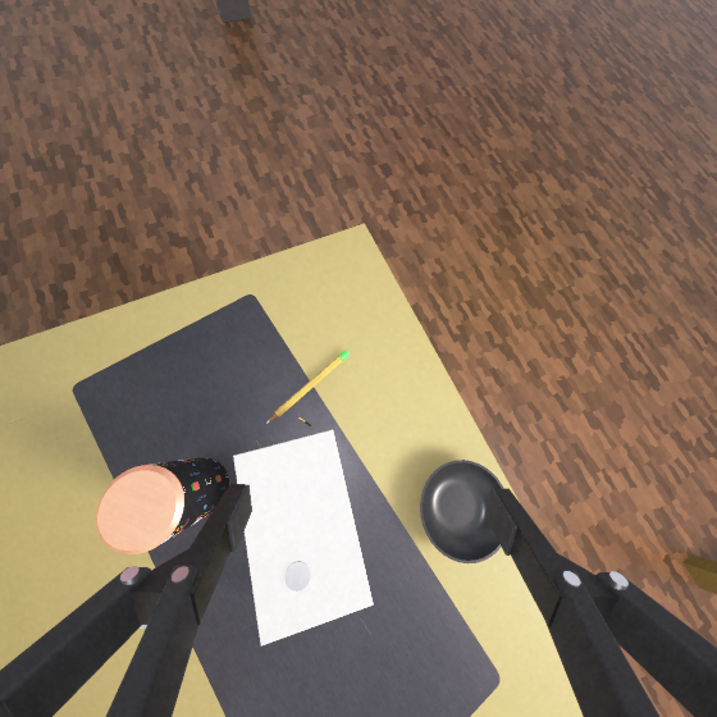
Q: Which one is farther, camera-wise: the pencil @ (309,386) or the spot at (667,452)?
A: The spot at (667,452) lies farther out.
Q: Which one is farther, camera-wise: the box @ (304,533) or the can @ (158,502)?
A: The box lies farther out.
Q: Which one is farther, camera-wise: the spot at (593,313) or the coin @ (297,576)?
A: The spot at (593,313) lies farther out.
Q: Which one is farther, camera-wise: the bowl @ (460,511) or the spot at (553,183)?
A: The spot at (553,183) lies farther out.
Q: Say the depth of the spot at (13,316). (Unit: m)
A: I'd estimate 1.183m.
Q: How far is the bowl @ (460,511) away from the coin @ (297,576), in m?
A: ~0.208m
